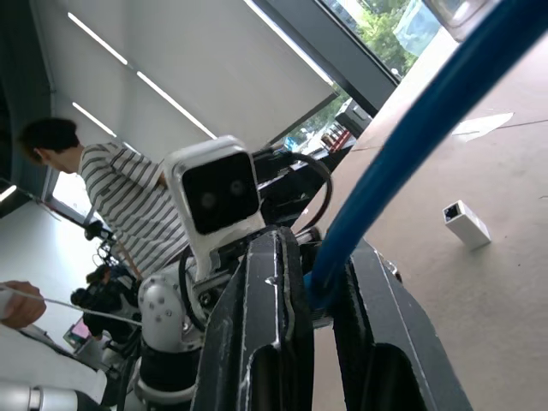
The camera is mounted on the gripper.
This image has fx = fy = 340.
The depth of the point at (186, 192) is 18.2 centimeters.
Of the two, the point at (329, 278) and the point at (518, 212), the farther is the point at (518, 212).
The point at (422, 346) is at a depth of 6.0 centimeters.
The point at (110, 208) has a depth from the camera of 137.3 centimeters.
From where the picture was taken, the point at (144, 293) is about 27.8 centimeters away.
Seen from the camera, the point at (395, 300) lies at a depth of 6.6 centimeters.
